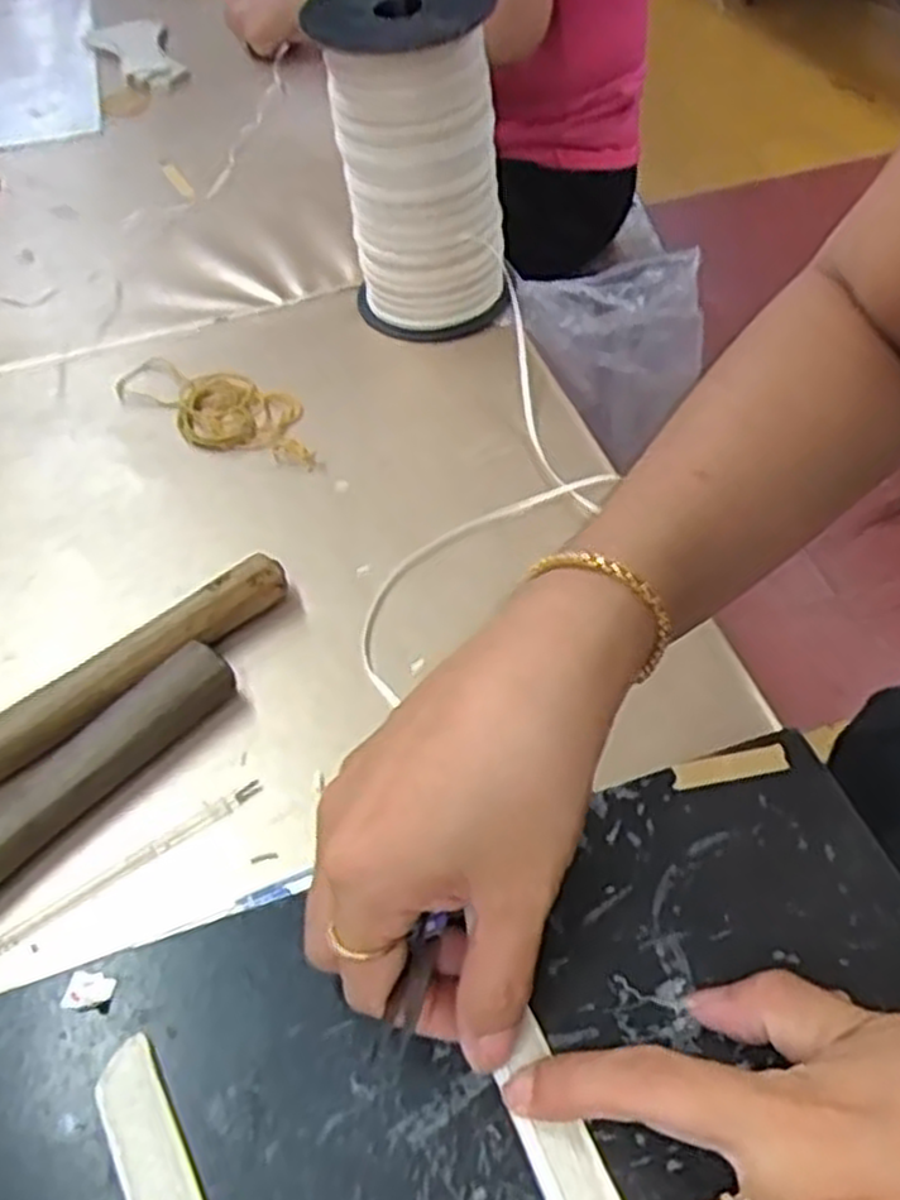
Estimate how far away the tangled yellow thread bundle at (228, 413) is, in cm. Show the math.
Endpoints: (114, 386), (298, 423)
Real span ~ 10.6 cm
Apparent span = sqrt((298 - 114)**2 + (423 - 386)**2) = 188 px
Focal length ~ 960 px
Depth = focal length * real span / apparent span = 960 * 10.6 / 188 = 54.1 cm
